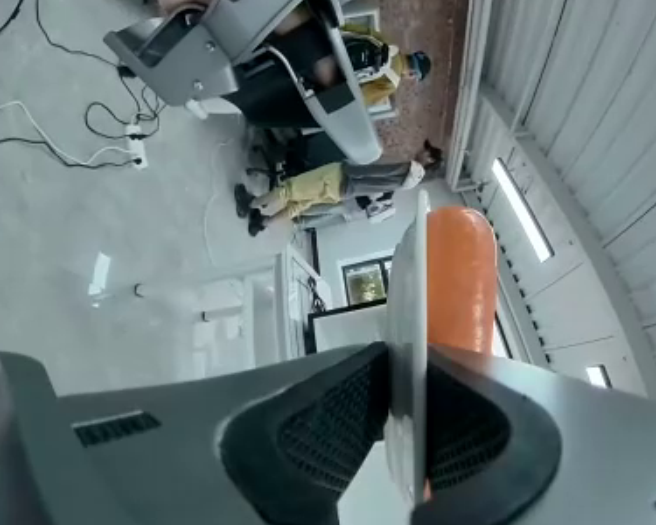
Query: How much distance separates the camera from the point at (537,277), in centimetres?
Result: approx. 258.4 centimetres
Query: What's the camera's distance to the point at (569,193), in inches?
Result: approx. 63.9 inches
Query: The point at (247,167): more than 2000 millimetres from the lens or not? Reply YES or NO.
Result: YES
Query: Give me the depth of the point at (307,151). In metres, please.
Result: approx. 2.805 metres
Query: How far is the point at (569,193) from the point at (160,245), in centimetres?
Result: approx. 301.7 centimetres
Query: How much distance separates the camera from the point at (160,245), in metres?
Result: approx. 1.380 metres
